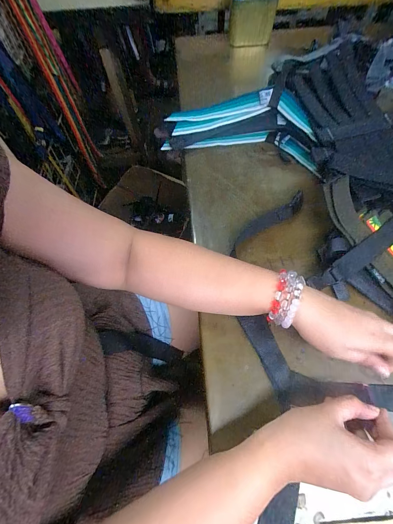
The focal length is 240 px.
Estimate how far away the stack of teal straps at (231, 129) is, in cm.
42.5
